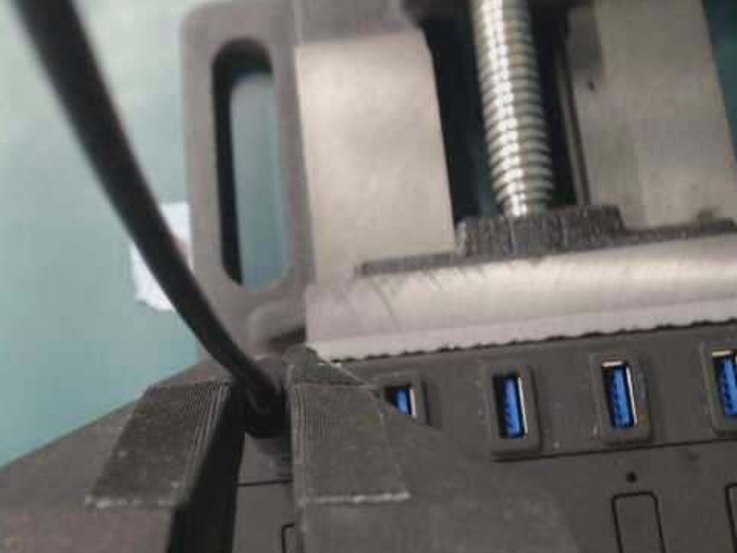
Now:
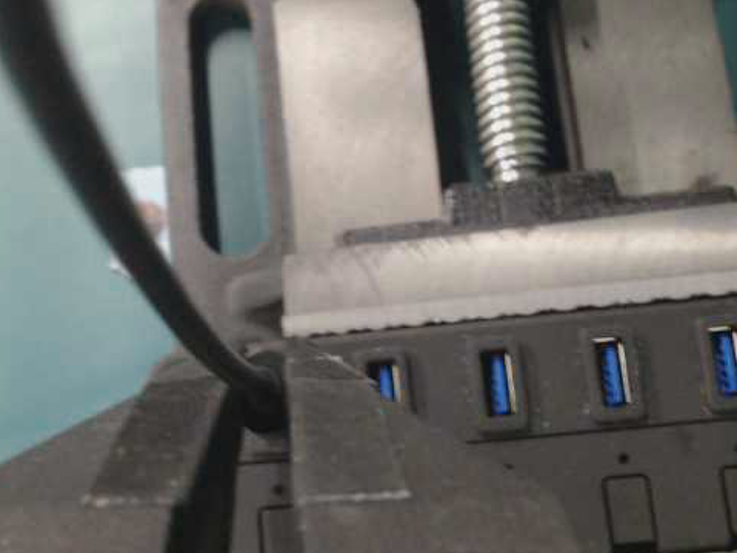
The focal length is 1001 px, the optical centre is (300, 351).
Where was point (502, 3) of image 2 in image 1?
[511, 48]
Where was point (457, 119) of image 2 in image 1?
[469, 157]
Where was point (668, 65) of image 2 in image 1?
[670, 105]
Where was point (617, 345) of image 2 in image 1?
[625, 369]
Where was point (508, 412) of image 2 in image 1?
[520, 433]
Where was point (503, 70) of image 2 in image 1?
[513, 110]
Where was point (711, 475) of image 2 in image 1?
[716, 493]
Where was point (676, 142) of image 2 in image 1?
[678, 178]
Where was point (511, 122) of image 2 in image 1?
[521, 160]
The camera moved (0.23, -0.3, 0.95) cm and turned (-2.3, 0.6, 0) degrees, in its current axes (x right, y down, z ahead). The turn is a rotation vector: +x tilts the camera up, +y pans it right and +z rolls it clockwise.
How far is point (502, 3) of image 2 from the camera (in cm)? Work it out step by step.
Match in image 1: (511, 48)
Lens distortion: small
Without the rotation = (511, 48) rotated by (2.3, -0.6, 0) degrees = (503, 4)
Shift in x = 503 - 502 = 1 px, too small to triangulate
Estimated depth ~ 20.5 cm
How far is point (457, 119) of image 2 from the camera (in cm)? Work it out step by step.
Match in image 1: (469, 157)
Lens distortion: small
Without the rotation = (469, 157) rotated by (2.3, -0.6, 0) degrees = (460, 115)
Shift in y = 115 - 119 = -4 px, too small to triangulate
Estimated depth ~ 24.2 cm
